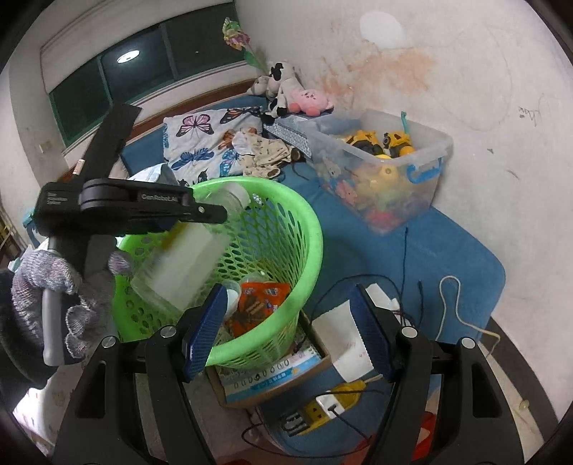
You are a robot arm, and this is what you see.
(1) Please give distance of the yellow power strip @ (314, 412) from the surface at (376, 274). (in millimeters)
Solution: Somewhere around 345 millimeters.
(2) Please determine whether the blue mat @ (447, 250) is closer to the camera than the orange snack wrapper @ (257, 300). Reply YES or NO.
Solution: NO
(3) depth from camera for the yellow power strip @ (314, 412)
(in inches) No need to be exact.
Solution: I'd say 12 inches.
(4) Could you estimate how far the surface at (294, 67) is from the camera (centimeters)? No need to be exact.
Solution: The camera is 105 centimeters from the surface at (294, 67).
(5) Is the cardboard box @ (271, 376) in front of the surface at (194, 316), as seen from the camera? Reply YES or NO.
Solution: NO
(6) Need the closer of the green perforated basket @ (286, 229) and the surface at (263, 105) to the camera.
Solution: The green perforated basket @ (286, 229), by the look of it.
